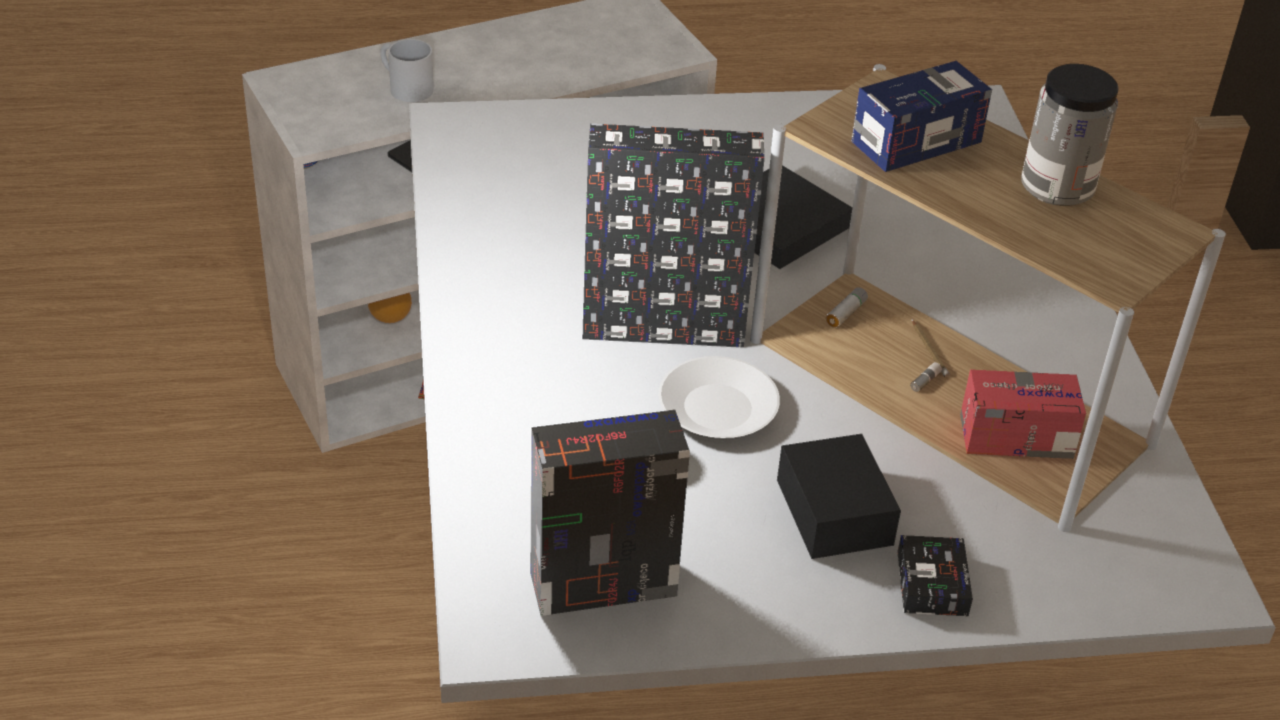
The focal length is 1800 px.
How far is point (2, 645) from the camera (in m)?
3.049
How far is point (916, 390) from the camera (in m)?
2.206
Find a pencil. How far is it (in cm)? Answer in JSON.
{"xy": [930, 348], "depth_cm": 226.1}
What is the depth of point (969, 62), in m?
4.609
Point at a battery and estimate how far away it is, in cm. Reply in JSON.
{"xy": [846, 307], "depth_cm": 229.6}
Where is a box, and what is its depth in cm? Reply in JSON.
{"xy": [670, 234], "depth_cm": 215.3}
